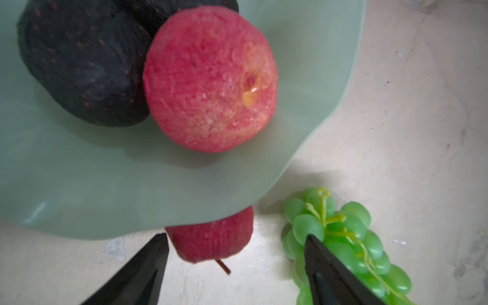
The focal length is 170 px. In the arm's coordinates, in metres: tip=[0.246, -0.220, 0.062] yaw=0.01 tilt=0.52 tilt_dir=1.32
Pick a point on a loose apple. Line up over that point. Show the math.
Loose apple: at (211, 244)
Where the gripper would land: (234, 246)
Gap right in the picture ≈ -0.013 m
Gap up in the picture ≈ 0.004 m
Picture right, in the arm's axes = (cos(yaw), sin(yaw)) = (cos(0.01), sin(0.01)) = (1.000, 0.010)
Picture up, in the arm's axes = (-sin(yaw), cos(yaw)) = (-0.010, 1.000)
Move = gap right × picture right + gap up × picture up = -0.013 × (1.000, 0.010) + 0.004 × (-0.010, 1.000) = (-0.013, 0.004) m
Target = tip + move = (0.246, -0.220) + (-0.013, 0.004) = (0.233, -0.216) m
Length of the move = √((-0.013)² + 0.004²) = 0.014 m
Lined up to begin with (within 0.02 m)? 0.014 < 0.02, so yes
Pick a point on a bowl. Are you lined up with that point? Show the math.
Bowl: at (185, 201)
Where the gripper would land: (234, 246)
Gap right in the picture ≈ -0.026 m
Gap up in the picture ≈ 0.027 m
Picture right, in the arm's axes = (cos(yaw), sin(yaw)) = (cos(0.01), sin(0.01)) = (1.000, 0.010)
Picture up, in the arm's axes = (-sin(yaw), cos(yaw)) = (-0.010, 1.000)
Move = gap right × picture right + gap up × picture up = -0.026 × (1.000, 0.010) + 0.027 × (-0.010, 1.000) = (-0.026, 0.027) m
Target = tip + move = (0.246, -0.220) + (-0.026, 0.027) = (0.220, -0.193) m
Length of the move = √((-0.026)² + 0.027²) = 0.037 m
Lined up (within 0.02 m)? 0.037 ≥ 0.02, so no
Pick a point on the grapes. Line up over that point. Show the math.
Grapes: at (343, 238)
Where the gripper would land: (234, 246)
Gap right in the picture ≈ 0.068 m
Gap up in the picture ≈ -0.002 m
Picture right, in the arm's axes = (cos(yaw), sin(yaw)) = (cos(0.01), sin(0.01)) = (1.000, 0.010)
Picture up, in the arm's axes = (-sin(yaw), cos(yaw)) = (-0.010, 1.000)
Move = gap right × picture right + gap up × picture up = 0.068 × (1.000, 0.010) + (-0.002) × (-0.010, 1.000) = (0.068, -0.001) m
Target = tip + move = (0.246, -0.220) + (0.068, -0.001) = (0.314, -0.221) m
Length of the move = √(0.068² + (-0.001)²) = 0.068 m
Lined up to begin with (within 0.02 m)? 0.068 ≥ 0.02, so no
